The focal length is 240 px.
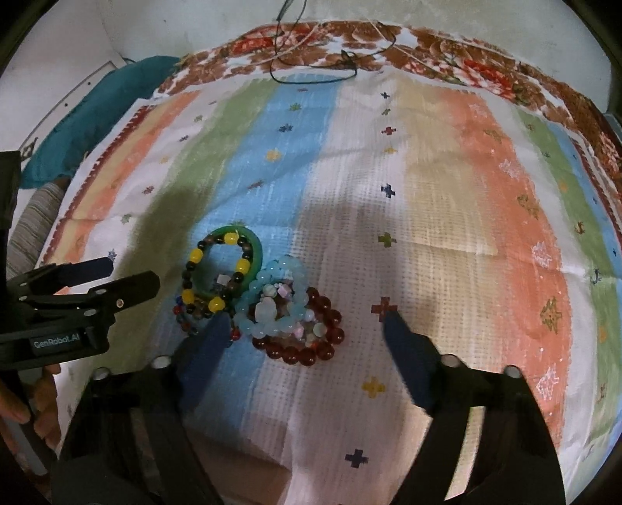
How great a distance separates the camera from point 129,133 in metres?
0.428

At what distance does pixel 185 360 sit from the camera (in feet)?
0.249

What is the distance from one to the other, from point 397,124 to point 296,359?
30.6 centimetres

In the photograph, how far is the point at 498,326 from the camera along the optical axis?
0.148 m

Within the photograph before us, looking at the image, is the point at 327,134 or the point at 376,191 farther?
the point at 327,134

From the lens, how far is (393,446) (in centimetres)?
12.0

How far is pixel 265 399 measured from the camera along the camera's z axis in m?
0.152

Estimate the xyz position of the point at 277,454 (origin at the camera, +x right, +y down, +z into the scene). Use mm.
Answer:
(-24, 148, 129)

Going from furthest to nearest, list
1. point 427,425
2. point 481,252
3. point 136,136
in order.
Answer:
1. point 136,136
2. point 481,252
3. point 427,425

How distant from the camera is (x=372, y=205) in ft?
0.705

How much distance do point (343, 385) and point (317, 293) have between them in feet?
0.239

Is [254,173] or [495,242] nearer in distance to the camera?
[495,242]

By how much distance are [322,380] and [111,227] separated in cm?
34.7

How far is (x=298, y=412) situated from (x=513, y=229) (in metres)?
0.267

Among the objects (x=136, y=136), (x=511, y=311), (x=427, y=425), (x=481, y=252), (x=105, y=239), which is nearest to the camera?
(x=427, y=425)

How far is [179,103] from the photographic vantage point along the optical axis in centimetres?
43.4

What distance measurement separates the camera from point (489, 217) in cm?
19.5

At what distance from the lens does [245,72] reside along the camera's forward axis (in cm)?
45.4

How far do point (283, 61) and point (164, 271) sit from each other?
550mm

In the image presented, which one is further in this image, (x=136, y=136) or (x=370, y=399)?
(x=136, y=136)

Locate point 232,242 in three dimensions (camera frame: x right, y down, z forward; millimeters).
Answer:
(-74, -11, 219)

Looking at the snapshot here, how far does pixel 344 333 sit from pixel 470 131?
344 mm

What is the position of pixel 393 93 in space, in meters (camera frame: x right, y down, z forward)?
(0.139, -0.268, 0.317)
